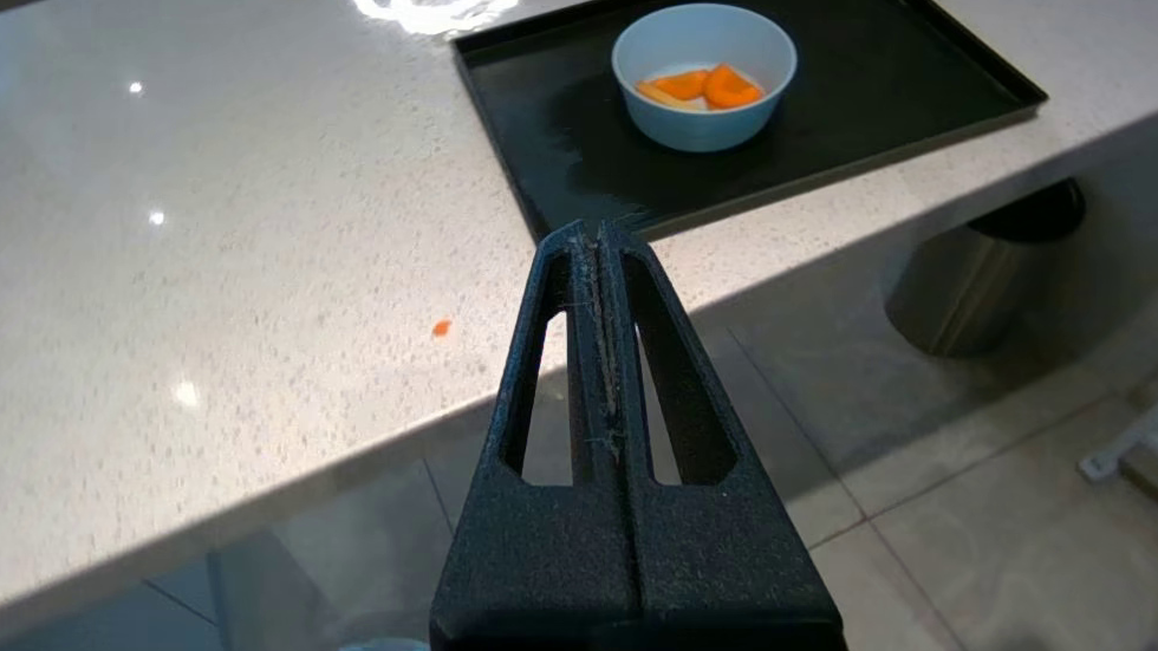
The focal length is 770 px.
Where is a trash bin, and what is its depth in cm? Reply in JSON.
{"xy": [975, 271], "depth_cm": 118.4}
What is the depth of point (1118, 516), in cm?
115.3
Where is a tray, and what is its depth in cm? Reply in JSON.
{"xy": [900, 88], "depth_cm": 56.4}
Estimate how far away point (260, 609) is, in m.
1.178
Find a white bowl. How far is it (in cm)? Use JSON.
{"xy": [685, 38], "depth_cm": 56.8}
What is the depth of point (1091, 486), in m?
1.184
